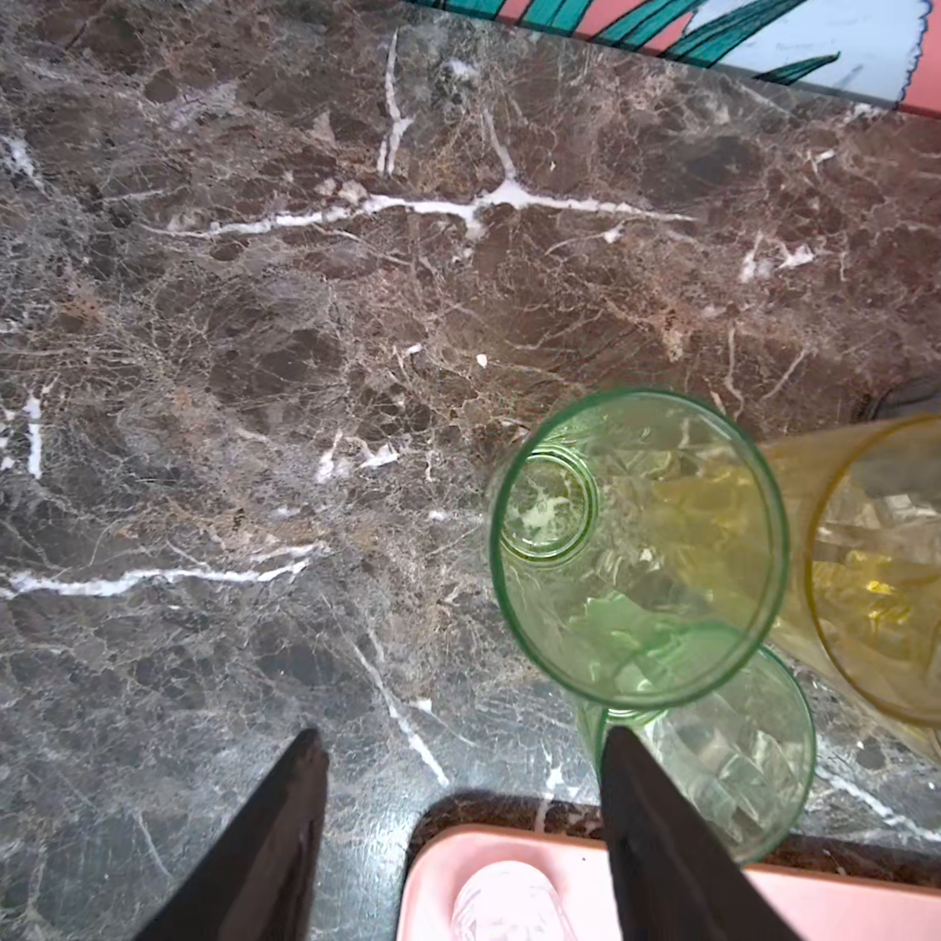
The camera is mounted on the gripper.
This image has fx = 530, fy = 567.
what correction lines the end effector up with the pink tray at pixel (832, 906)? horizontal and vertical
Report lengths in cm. 20.4 centimetres to the right, then 24.5 centimetres down.
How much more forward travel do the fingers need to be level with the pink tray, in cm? Around 8.9 centimetres.
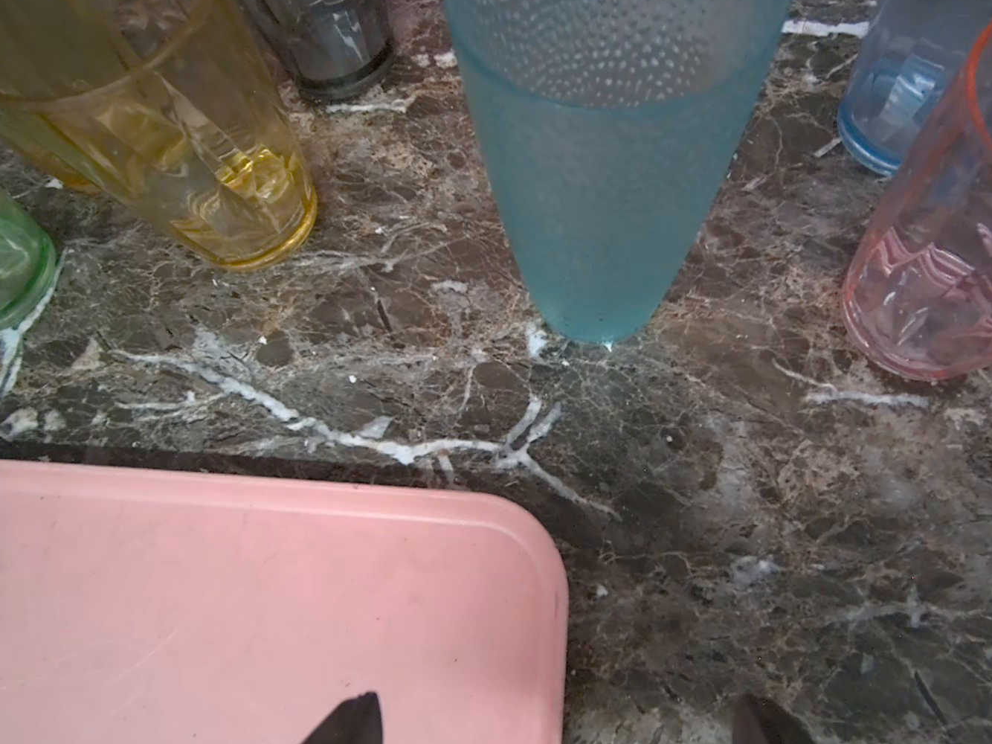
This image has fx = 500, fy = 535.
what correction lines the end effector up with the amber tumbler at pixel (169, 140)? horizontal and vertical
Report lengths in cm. 12.4 centimetres to the left, then 9.6 centimetres up.
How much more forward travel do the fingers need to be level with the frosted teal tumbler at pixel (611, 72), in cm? Around 6.5 centimetres.
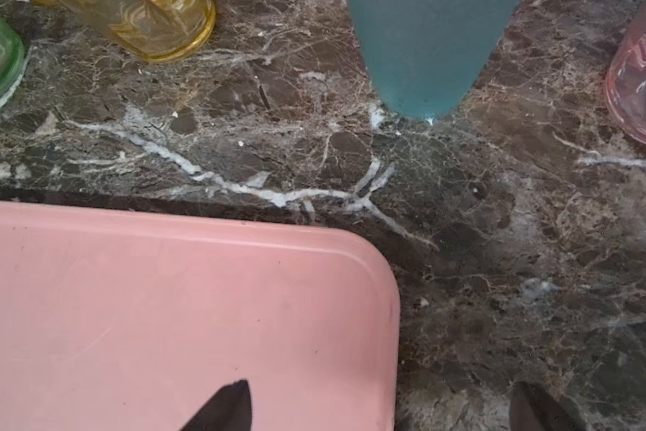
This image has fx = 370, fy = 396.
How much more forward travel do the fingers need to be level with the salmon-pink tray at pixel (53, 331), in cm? Around 7.9 centimetres.
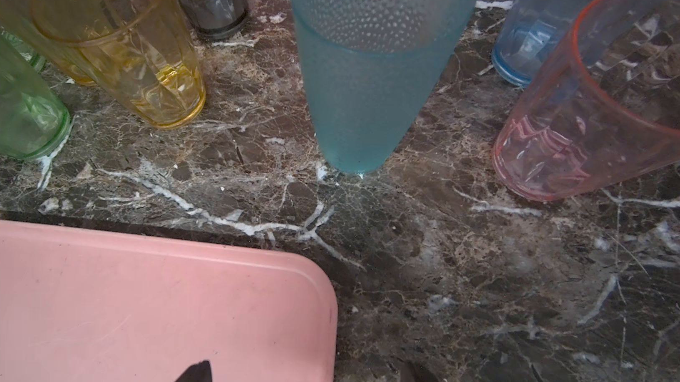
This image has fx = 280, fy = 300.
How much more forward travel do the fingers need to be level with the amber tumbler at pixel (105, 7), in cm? Around 18.9 centimetres.
